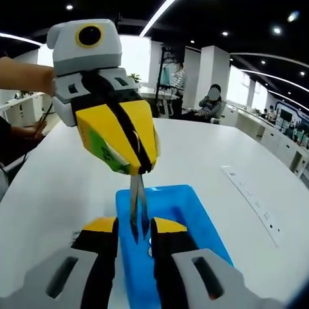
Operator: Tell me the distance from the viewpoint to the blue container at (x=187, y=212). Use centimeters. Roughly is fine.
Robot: about 21 cm
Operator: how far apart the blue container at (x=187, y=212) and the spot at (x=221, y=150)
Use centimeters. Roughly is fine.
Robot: about 37 cm
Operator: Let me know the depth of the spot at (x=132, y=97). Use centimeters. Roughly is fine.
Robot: about 9 cm
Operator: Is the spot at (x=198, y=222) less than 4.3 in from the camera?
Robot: nope
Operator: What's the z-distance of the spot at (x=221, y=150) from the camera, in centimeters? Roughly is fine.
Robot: about 49 cm
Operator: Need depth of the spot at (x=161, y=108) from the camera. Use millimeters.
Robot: about 2219 mm
